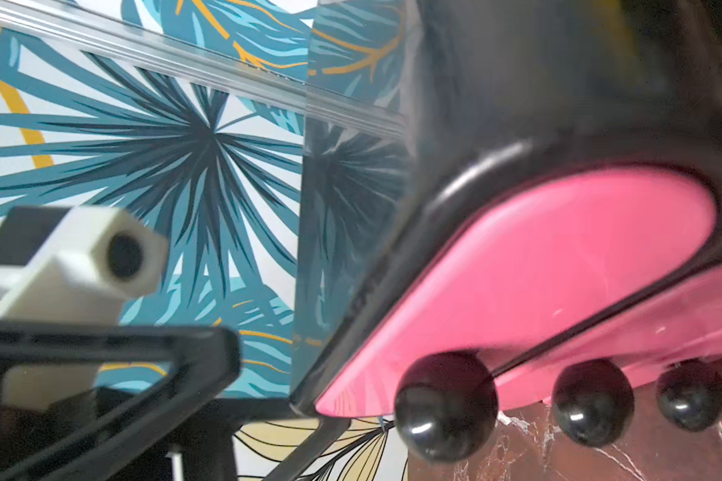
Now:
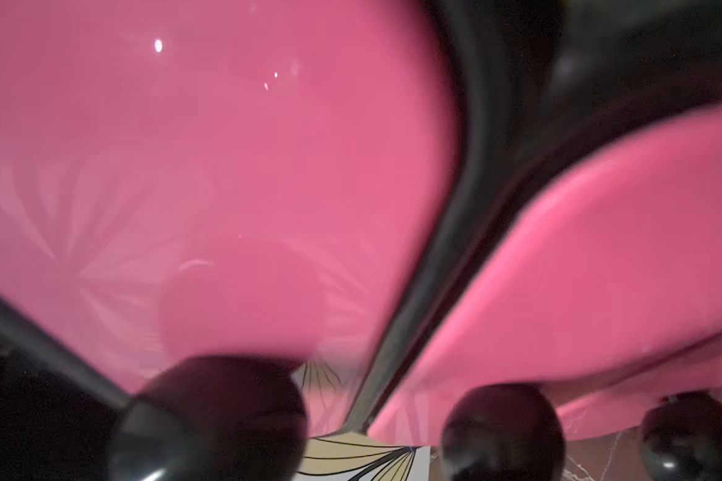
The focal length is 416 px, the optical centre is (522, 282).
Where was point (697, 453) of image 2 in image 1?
[696, 398]
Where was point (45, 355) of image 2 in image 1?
moved
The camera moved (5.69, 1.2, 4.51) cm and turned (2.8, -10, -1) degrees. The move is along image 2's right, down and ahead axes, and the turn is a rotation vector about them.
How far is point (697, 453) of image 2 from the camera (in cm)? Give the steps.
In image 1: (696, 398)
Lens distortion: small, but non-square pixels can throw off triangulation
Depth ≈ 11.4 cm
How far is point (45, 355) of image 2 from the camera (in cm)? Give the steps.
In image 1: it moved, so can't triangulate
Depth ≈ 7.0 cm
